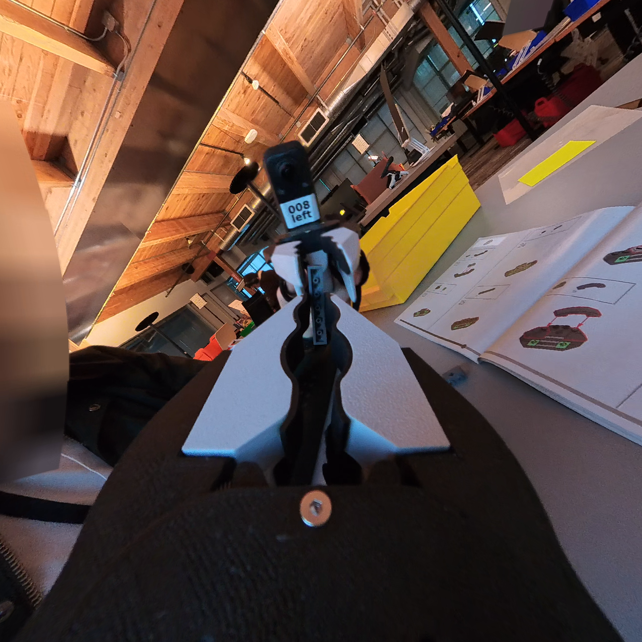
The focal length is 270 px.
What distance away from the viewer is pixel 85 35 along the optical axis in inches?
88.77

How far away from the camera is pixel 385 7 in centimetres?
472.6

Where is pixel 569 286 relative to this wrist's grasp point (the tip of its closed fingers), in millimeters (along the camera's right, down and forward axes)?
(175, -11, 35)

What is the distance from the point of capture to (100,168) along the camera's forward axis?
9.246 ft

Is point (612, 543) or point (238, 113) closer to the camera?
point (612, 543)

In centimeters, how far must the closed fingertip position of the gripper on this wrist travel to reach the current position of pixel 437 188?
42.7

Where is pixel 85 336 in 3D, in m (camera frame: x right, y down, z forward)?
(-3.729, 0.241, 4.269)

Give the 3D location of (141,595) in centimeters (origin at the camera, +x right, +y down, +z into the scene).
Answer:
(-2.7, 4.1, 4.1)

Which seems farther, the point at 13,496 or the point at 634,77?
the point at 634,77

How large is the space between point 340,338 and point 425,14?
24.181 ft

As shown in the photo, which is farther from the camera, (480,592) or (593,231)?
(593,231)

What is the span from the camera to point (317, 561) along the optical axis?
44 mm

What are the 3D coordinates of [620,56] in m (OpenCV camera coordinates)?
(2.996, -2.642, 2.692)

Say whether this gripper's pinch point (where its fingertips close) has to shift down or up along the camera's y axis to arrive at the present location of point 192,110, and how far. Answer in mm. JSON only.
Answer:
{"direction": "up", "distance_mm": 1993}

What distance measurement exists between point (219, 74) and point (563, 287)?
327.4 centimetres

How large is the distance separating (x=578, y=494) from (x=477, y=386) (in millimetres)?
90

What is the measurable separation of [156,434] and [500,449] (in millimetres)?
84

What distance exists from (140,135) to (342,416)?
3709 mm

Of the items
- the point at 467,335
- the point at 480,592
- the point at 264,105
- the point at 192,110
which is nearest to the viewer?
the point at 480,592

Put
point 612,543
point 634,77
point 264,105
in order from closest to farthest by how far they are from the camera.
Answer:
point 612,543
point 634,77
point 264,105

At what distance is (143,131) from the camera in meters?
2.681

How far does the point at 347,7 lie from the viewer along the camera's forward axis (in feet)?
14.260

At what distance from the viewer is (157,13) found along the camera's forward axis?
2202 mm

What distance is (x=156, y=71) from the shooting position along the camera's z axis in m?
2.425

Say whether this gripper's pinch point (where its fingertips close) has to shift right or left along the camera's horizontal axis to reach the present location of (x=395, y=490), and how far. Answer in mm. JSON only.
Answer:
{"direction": "right", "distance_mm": 16}

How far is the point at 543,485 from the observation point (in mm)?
133

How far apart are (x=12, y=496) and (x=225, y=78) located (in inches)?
127.31
